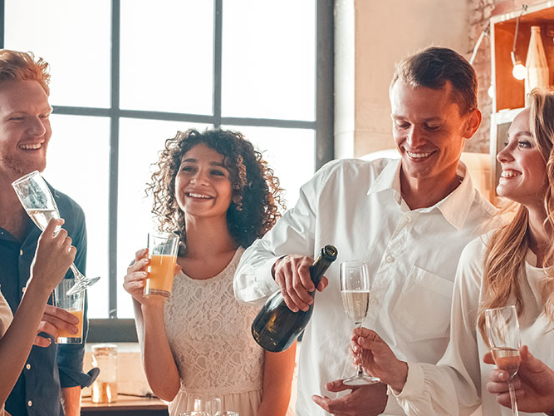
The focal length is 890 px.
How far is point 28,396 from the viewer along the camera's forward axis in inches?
100.0

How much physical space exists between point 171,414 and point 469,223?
1.12m

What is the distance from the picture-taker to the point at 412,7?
17.5 ft

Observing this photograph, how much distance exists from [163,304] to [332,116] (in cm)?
299

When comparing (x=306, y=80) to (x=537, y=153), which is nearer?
(x=537, y=153)

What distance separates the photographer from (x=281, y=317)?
89.9 inches

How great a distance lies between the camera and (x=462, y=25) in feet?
17.9

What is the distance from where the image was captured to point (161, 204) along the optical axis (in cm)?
306

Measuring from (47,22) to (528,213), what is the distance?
3.53 m

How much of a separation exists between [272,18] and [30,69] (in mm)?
2880

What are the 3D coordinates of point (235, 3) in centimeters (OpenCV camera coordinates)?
(-24, -121, 530)

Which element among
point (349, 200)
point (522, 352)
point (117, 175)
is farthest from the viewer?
point (117, 175)

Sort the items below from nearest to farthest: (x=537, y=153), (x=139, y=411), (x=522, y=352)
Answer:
(x=522, y=352), (x=537, y=153), (x=139, y=411)

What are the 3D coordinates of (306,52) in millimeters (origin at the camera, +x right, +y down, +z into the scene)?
(179, -951, 5471)

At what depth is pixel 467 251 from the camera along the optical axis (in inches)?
84.3

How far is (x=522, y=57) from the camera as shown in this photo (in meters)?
4.60

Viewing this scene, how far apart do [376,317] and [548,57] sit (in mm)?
2758

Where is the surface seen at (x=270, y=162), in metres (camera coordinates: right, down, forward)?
(-0.04, -0.27, 5.27)

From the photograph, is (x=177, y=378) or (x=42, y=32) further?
(x=42, y=32)

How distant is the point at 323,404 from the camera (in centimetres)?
189

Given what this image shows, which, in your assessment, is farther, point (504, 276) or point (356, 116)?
point (356, 116)

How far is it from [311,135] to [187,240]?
2.62m

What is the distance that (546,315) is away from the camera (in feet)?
6.35
